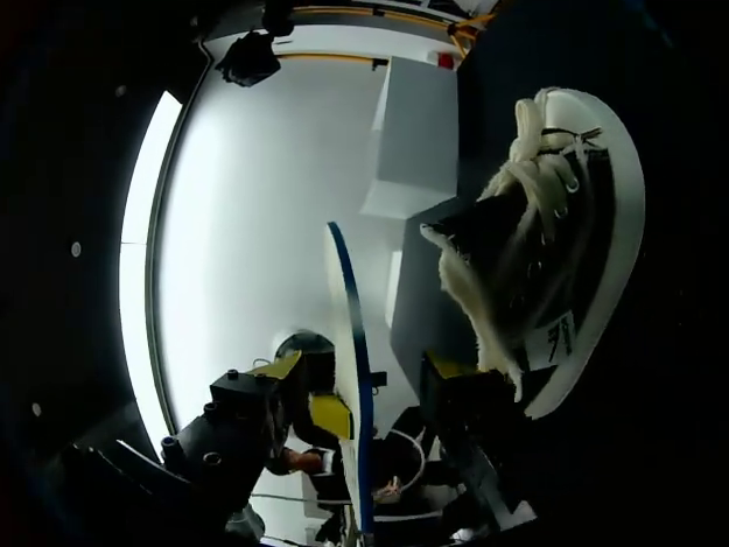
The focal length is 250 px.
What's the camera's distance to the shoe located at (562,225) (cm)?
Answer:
9.5
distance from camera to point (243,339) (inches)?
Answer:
58.8
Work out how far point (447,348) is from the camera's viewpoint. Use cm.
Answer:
35.9
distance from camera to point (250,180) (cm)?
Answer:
143.7
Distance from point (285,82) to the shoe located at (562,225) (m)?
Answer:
2.081
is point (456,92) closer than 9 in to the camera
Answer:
No.
